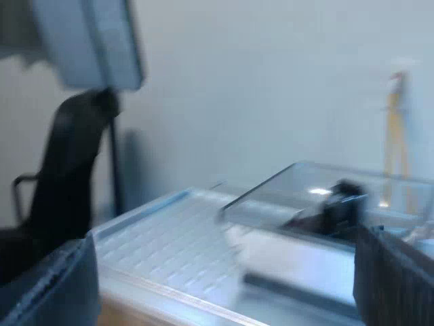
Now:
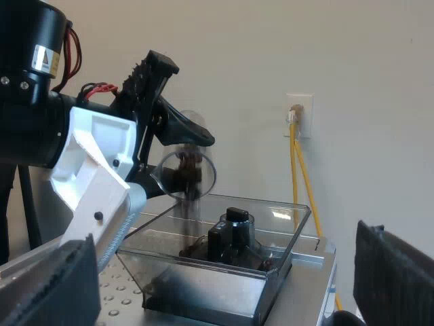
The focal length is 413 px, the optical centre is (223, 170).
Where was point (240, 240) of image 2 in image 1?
[356, 216]
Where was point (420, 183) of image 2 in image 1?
out of view
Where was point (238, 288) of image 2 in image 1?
hidden
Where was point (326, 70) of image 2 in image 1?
out of view
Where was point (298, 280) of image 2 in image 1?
hidden
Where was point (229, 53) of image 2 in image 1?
[322, 15]
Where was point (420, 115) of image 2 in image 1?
out of view
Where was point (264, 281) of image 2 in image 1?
hidden
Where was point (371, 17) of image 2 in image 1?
out of view
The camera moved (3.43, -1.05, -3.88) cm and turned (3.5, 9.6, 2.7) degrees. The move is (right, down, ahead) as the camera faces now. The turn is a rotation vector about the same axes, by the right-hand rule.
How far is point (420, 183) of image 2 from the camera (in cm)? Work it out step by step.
Match in image 1: out of view, so can't triangulate
Depth by eye ≈ 106.2 cm
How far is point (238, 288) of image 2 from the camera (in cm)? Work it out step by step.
Match in image 1: hidden, so can't triangulate
Depth by eye ≈ 29.6 cm
